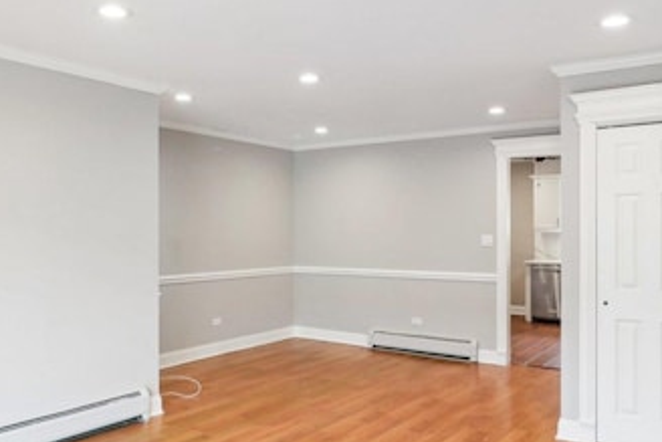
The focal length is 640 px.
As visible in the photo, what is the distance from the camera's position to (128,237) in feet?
14.7

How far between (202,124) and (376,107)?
1.82 meters

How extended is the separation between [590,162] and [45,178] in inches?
136

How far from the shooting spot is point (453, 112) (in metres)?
6.03

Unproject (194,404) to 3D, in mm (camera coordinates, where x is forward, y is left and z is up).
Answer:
(4951, 1092, -1470)

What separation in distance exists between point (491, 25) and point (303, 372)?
3.82 meters

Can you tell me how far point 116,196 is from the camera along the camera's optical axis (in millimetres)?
4381

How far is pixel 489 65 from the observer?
171 inches

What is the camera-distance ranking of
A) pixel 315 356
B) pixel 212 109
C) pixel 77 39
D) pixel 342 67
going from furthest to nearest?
1. pixel 315 356
2. pixel 212 109
3. pixel 342 67
4. pixel 77 39

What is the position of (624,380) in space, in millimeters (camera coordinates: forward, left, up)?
(4122, -1837, -1013)

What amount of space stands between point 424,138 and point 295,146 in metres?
1.66

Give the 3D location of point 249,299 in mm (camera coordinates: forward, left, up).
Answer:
(7399, 969, -932)

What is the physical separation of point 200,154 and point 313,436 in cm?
357

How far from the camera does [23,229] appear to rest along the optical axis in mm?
3776

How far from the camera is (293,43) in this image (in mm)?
3749

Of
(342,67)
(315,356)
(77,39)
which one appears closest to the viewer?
(77,39)

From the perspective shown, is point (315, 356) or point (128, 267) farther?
point (315, 356)

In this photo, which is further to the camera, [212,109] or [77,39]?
[212,109]

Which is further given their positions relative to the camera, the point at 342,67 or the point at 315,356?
the point at 315,356

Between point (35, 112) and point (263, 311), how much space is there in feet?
14.0

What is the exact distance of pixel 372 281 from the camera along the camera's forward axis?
7.59m

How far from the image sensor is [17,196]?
3.75m

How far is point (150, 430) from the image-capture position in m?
4.29
